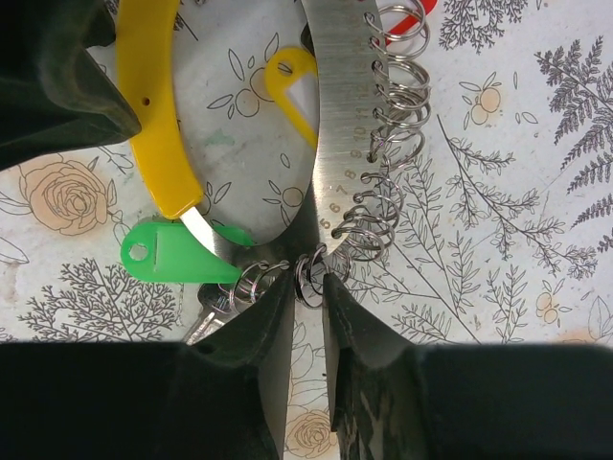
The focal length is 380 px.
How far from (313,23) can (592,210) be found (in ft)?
0.523

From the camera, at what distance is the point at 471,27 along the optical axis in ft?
0.488

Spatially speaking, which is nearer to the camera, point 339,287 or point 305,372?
point 339,287

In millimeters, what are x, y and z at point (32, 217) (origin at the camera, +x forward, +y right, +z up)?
(132, -99, 6)

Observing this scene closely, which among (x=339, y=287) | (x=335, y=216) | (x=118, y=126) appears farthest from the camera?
(x=335, y=216)

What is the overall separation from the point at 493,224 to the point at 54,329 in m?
0.190

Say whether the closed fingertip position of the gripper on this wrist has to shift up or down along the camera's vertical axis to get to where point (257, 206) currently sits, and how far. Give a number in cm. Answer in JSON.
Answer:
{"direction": "up", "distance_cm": 2.9}

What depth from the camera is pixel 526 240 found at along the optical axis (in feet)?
0.583

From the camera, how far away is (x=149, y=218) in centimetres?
14.0

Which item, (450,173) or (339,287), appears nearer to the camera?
(339,287)

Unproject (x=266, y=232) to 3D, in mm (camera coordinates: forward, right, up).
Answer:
(151, -17, 1)

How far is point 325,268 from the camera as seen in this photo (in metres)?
0.151

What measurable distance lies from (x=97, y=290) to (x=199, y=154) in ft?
0.214

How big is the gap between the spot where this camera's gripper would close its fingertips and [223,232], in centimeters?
3.8

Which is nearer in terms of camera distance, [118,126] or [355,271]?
[118,126]

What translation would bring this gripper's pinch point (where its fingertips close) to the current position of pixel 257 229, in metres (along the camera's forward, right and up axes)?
(0.000, -0.020, 0.020)

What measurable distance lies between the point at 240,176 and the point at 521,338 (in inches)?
6.38

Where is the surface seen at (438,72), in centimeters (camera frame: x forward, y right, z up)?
(15.0, 5.2, 6.5)

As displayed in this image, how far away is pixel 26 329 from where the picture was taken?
0.140 meters

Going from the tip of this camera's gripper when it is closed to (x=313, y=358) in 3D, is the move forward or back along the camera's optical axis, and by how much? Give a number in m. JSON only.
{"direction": "forward", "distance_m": 0.019}

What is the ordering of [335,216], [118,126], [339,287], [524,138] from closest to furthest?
[118,126] < [339,287] < [335,216] < [524,138]

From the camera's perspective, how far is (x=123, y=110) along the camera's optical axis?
9.6cm

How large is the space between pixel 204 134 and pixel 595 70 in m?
0.171

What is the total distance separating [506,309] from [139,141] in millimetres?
180

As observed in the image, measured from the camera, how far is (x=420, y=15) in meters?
0.143

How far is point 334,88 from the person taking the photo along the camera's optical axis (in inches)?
5.32

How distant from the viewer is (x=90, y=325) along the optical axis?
0.145 m
